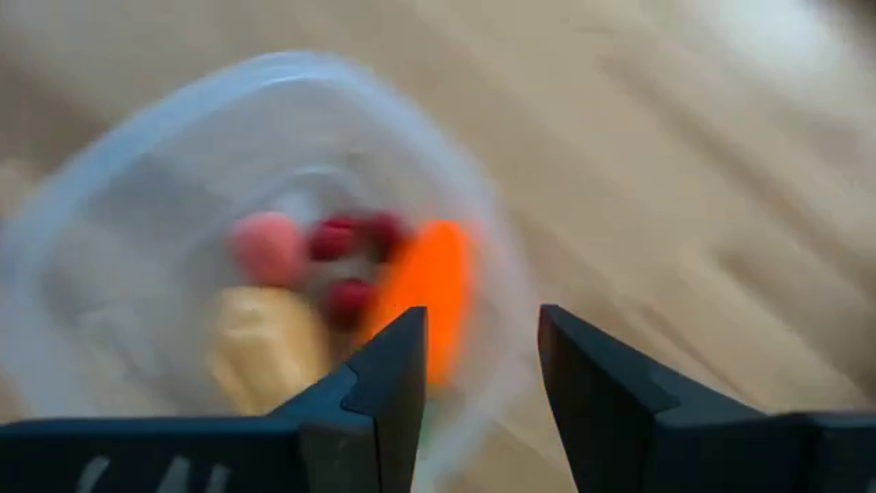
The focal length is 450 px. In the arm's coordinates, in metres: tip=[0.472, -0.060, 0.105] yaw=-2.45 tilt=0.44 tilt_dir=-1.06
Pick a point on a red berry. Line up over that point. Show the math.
Red berry: pixel (263, 238)
Spot straight below the gripper: (449, 304)
Offset right in the picture ≈ -0.079 m
Offset up in the picture ≈ 0.027 m
Picture right, in the arm's axes = (cos(yaw), sin(yaw)) = (cos(-2.45), sin(-2.45)) = (-0.770, -0.638)
Picture up, in the arm's axes = (-sin(yaw), cos(yaw)) = (0.638, -0.770)
Move = offset right × picture right + offset up × picture up = -0.079 × (-0.770, -0.638) + 0.027 × (0.638, -0.770) = (0.078, 0.030) m
New position = tip + move = (0.472, -0.060) + (0.078, 0.030) = (0.550, -0.030) m
Distance to move = √(0.078² + 0.030²) = 0.084 m
Lined up before moving (within 0.02 m)? 0.084 ≥ 0.02, so no
